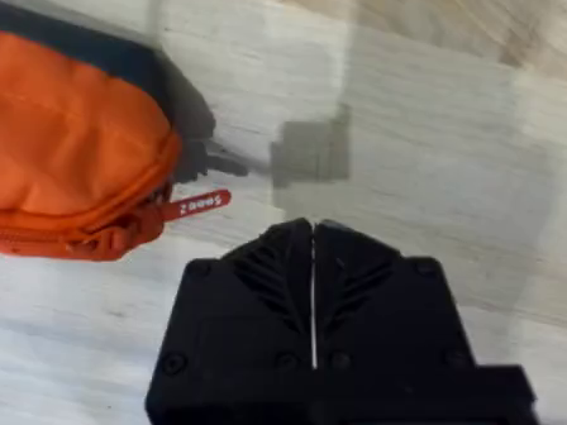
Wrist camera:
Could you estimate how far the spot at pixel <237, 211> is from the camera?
The camera is 25.4 centimetres from the spot at pixel <237, 211>.
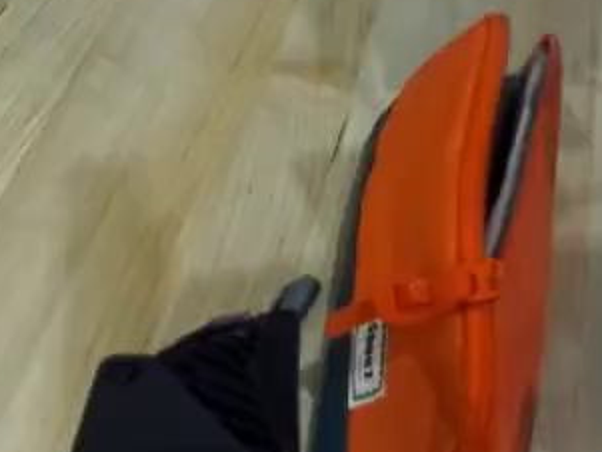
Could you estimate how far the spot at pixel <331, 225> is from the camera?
The camera is 34.8 centimetres from the spot at pixel <331, 225>.
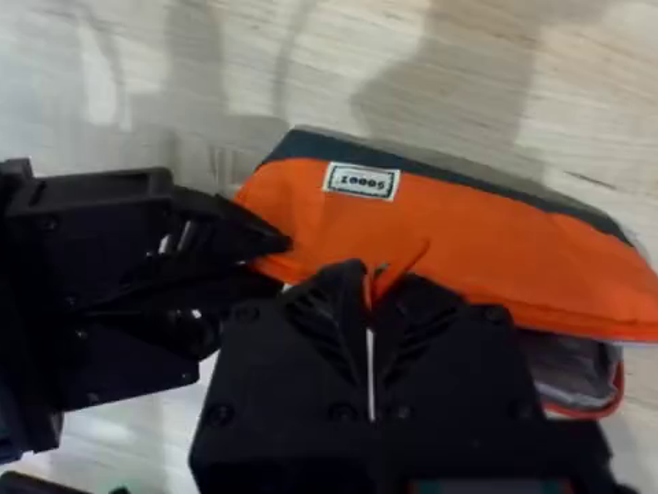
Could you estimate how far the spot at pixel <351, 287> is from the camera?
The camera is 17.5 centimetres from the spot at pixel <351, 287>.
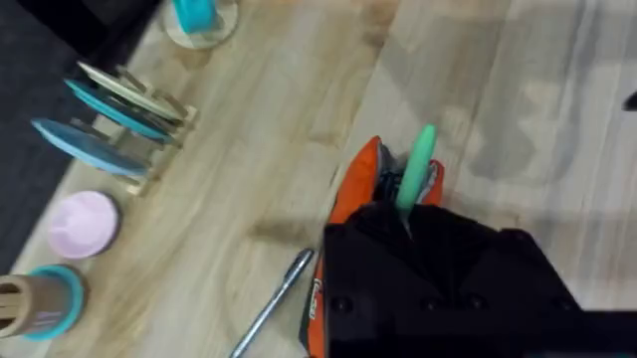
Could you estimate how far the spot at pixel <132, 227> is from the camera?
The camera is 43.0 centimetres from the spot at pixel <132, 227>.
